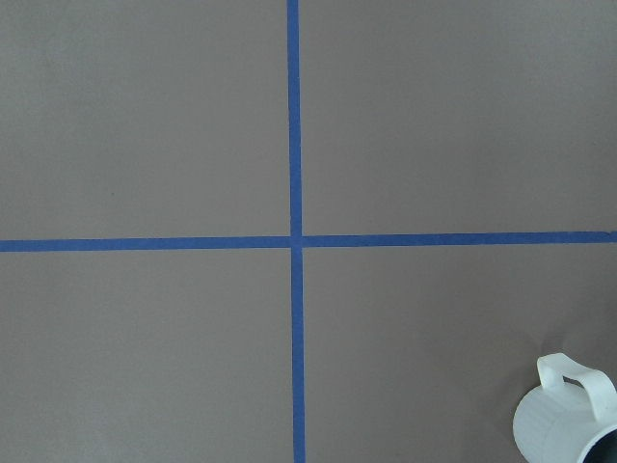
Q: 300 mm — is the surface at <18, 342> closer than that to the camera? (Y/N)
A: N.
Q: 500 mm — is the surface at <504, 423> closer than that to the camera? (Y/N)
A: Y.
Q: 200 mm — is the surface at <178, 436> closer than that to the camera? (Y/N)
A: N.
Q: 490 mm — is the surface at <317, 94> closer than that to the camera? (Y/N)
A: Y.
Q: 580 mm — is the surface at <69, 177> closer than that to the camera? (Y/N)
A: Y.
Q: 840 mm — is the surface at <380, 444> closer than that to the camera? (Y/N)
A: Y.
